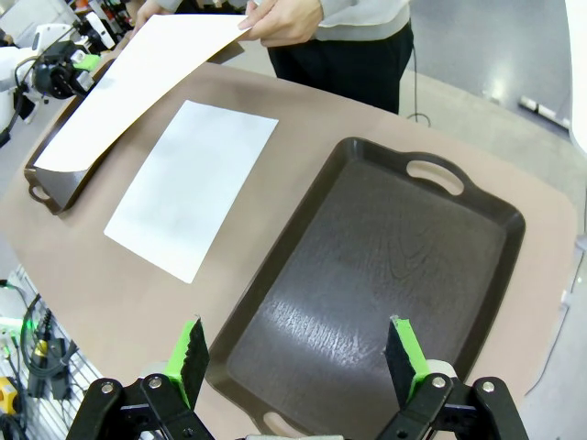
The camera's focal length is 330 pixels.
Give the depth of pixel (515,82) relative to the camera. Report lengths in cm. ~153.5 cm.
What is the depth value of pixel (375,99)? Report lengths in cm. ~75.1 cm.
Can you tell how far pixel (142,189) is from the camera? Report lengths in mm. ~536 mm.
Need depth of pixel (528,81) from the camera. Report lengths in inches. ~59.9 in.
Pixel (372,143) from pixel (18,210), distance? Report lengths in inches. ~32.5 in.
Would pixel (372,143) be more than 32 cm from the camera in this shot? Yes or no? Yes.
